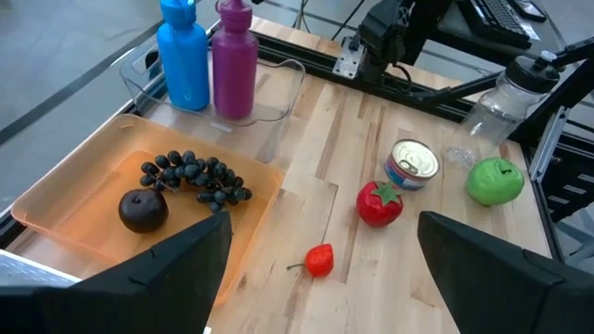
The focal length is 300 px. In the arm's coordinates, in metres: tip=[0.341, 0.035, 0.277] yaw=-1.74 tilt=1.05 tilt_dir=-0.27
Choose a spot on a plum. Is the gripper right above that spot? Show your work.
Plum: at (142, 209)
Going straight down, the gripper lands: below the image
Error right in the image ≈ -0.162 m
Error up in the image ≈ 0.138 m
Image right, in the arm's axes = (cos(yaw), sin(yaw)) = (cos(-1.74), sin(-1.74)) = (-0.168, -0.986)
Image up, in the arm's axes = (-sin(yaw), cos(yaw)) = (0.986, -0.168)
Move = error right × image right + error up × image up = -0.162 × (-0.168, -0.986) + 0.138 × (0.986, -0.168) = (0.163, 0.137) m
New position = tip + move = (0.341, 0.035) + (0.163, 0.137) = (0.504, 0.172) m
Distance to move = √(0.163² + 0.137²) = 0.213 m
Lined up (within 0.02 m)? 0.213 ≥ 0.02, so no
